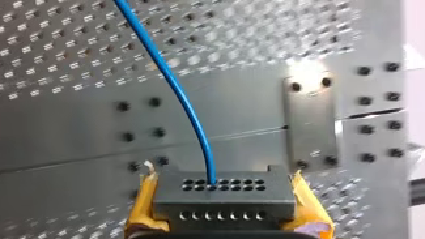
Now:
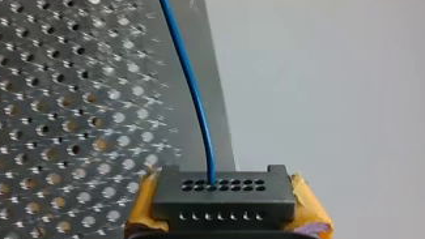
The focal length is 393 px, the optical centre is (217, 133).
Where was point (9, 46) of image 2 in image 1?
out of view
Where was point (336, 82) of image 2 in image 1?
out of view
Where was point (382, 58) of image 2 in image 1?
out of view
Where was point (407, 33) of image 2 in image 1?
out of view
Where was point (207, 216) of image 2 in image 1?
moved
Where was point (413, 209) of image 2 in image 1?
out of view
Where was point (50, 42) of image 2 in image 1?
out of view
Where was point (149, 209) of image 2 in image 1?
on the gripper
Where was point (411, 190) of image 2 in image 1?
out of view
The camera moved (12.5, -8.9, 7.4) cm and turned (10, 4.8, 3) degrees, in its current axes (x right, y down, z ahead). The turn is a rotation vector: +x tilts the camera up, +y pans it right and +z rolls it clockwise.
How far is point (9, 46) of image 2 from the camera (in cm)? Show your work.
Same point in image 1: out of view, so can't triangulate
Depth ~ 31.7 cm
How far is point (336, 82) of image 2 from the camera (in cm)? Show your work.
Same point in image 1: out of view, so can't triangulate
Depth ~ 38.1 cm
